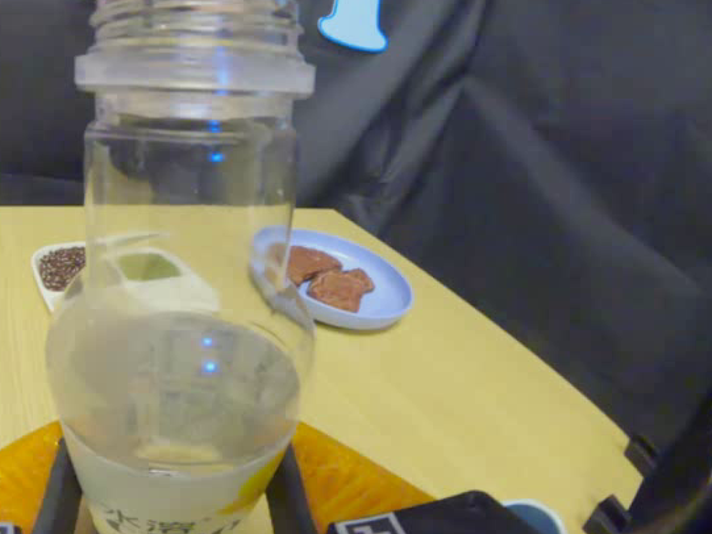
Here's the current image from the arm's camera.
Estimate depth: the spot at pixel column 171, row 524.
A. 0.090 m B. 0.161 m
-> A
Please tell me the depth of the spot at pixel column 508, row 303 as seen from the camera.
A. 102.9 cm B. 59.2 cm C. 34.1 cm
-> A
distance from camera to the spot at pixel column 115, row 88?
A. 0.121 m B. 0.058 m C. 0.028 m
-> B
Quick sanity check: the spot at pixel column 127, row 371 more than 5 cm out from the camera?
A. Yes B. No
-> A
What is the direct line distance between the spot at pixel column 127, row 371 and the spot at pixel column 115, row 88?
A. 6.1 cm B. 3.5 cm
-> A
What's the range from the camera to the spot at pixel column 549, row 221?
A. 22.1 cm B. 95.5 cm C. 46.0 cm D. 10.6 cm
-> B
